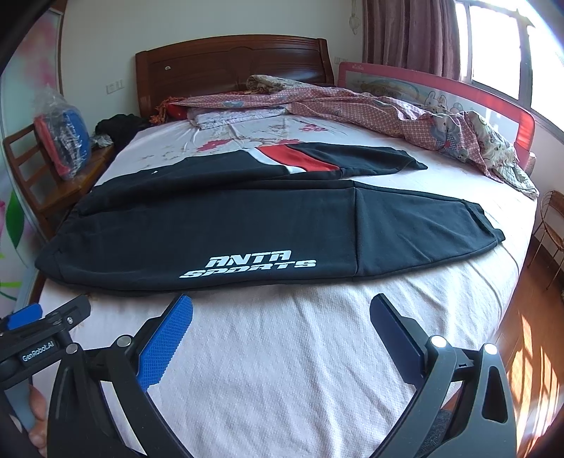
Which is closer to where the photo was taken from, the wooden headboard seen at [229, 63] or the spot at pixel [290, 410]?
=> spot at pixel [290, 410]
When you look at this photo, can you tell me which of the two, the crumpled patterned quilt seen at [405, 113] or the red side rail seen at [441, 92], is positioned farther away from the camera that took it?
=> red side rail
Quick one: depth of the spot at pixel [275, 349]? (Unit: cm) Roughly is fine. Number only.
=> 17
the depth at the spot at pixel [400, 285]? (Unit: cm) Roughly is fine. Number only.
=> 22
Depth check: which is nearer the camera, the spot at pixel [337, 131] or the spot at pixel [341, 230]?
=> spot at pixel [341, 230]
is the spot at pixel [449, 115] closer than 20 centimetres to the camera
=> no
